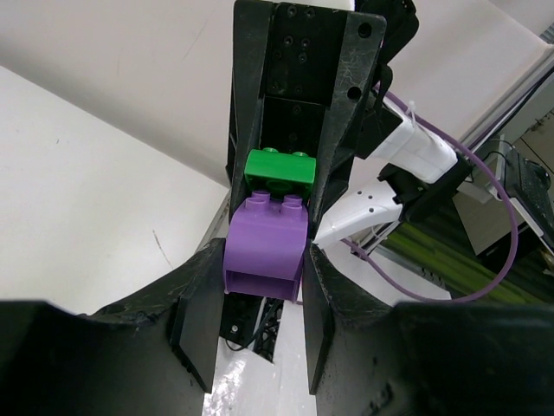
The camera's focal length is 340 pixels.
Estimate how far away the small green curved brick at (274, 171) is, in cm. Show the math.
True size ≈ 3.2 cm
Opposite edges: (245, 168), (314, 176)
Size in the image = √((314 − 245)² + (176 − 168)²) = 69 px
Distance from the camera = focal length × true size ÷ size in the image = 340 × 3.2 ÷ 69 = 15.8 cm
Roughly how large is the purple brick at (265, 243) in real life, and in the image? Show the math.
True size ≈ 4.4 cm
Opposite edges: (258, 295), (272, 199)
Size in the image = √((272 − 258)² + (295 − 199)²) = 97 px
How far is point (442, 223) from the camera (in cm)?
324.7
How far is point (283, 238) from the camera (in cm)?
13.6
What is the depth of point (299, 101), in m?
0.206
